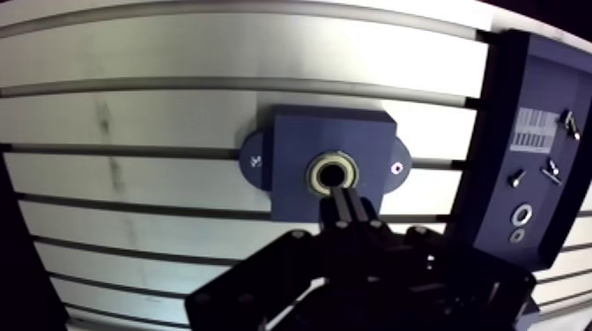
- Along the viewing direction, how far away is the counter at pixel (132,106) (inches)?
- 8.4 in
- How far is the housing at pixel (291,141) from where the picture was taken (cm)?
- 20.0 cm
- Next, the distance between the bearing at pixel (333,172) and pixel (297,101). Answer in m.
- 0.051 m
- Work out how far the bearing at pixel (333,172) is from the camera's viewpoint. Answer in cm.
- 21.0 cm
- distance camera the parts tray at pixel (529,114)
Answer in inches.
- 8.2 in
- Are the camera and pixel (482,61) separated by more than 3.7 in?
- yes
